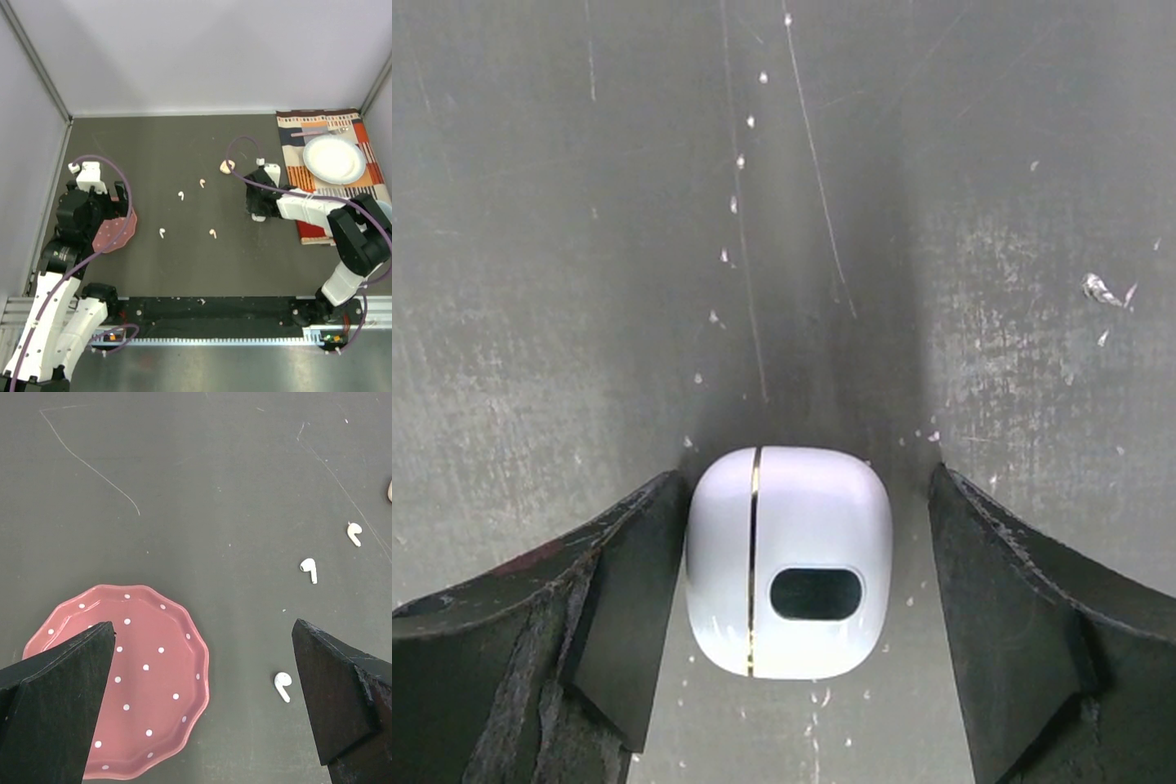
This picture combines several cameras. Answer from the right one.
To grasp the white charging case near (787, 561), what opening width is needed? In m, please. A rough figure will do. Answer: 0.04 meters
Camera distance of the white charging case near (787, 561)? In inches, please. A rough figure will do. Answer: 5 inches
